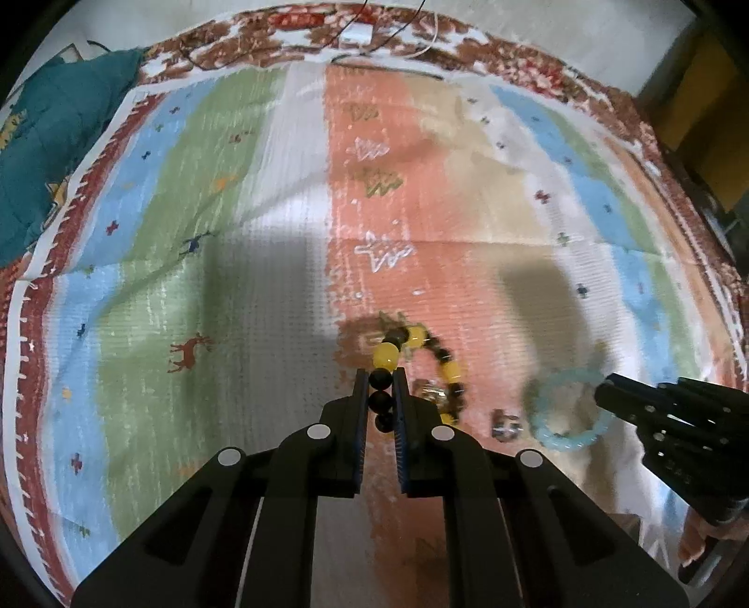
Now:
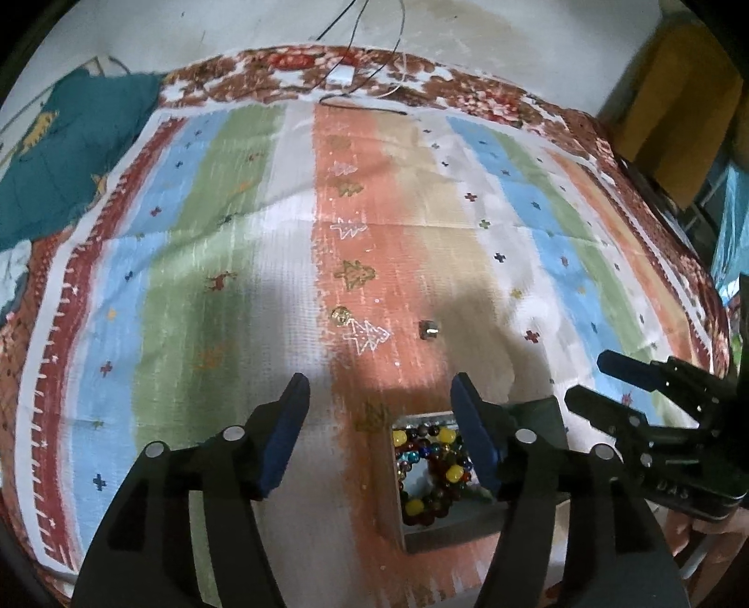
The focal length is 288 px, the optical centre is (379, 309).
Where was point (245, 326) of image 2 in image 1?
[232, 436]
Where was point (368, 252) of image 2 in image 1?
[418, 297]
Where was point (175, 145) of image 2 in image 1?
[146, 129]
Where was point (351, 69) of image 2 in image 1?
[369, 27]
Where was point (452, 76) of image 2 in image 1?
[487, 40]
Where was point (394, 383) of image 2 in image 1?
hidden
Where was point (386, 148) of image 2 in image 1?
[424, 121]
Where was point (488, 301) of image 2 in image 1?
[573, 366]
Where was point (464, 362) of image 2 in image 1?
hidden
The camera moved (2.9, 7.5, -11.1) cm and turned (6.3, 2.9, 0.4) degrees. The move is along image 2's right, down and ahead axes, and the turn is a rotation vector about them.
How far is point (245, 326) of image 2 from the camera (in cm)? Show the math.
Match in image 1: (232, 436)
Lens distortion: too large to triangulate
Depth by eye ≈ 24.0 cm
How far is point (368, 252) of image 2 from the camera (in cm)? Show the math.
Match in image 1: (418, 297)
Lens distortion: small
With the camera's turn undone = (418, 297) rotated by (-6.3, -2.9, -0.4) degrees = (403, 328)
Parallax in y = 328 - 252 = 76 px
Pixels from centre = 328 - 309 = 19 px
Depth = (focal length × move down - pixels from centre × move ahead) / parallax = (288 × 7.5 - 19 × (-11.1)) / 76 = (2160 - (-210.9)) / 76 = 2370.9 / 76 = 31.2 cm
